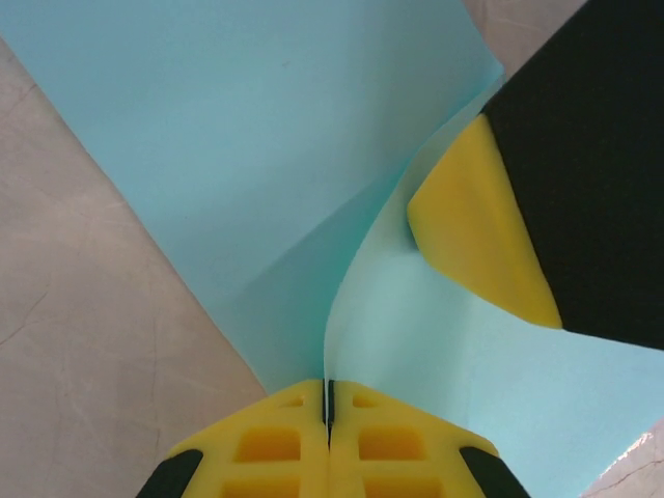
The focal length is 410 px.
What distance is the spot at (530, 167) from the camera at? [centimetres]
5.6
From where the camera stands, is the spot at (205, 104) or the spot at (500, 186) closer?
spot at (500, 186)
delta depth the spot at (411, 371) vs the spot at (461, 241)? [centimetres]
2.6
